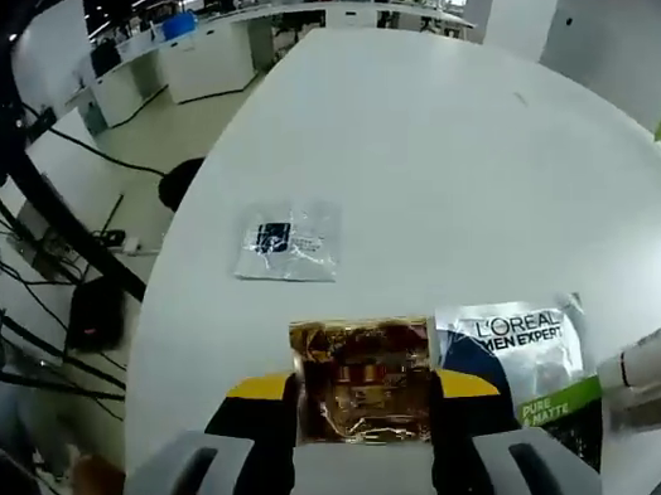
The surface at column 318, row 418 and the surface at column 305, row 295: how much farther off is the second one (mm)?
42 mm

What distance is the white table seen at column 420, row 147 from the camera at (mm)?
226 mm

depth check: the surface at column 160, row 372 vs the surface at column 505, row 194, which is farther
The surface at column 505, row 194

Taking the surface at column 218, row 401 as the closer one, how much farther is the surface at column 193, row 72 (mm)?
1712 mm

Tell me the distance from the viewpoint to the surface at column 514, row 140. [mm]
240 mm

